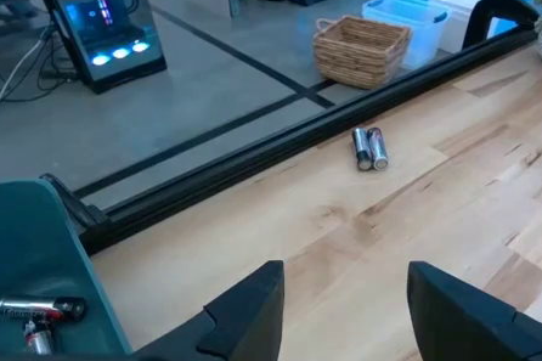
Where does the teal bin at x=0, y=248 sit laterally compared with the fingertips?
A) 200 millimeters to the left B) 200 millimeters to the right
A)
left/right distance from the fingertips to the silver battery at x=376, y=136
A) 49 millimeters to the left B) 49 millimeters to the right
B)
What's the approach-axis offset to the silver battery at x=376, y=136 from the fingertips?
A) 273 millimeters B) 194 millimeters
A)
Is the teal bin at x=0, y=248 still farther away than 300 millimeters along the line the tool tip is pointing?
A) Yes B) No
B)
